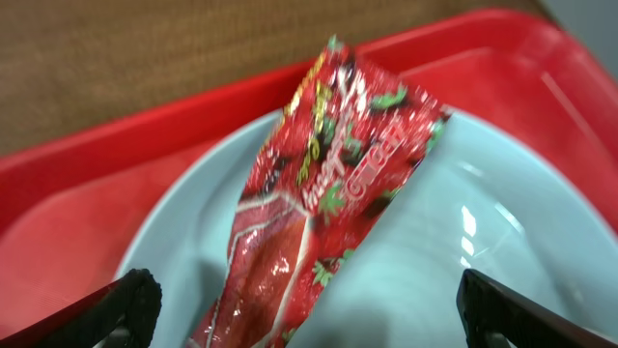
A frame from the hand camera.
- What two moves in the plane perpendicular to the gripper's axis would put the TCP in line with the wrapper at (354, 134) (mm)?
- right 17 mm, up 35 mm
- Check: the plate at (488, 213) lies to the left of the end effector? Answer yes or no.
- no
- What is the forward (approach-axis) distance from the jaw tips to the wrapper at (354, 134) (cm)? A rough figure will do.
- 4 cm
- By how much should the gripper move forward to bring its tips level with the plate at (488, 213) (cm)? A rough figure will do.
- 4 cm
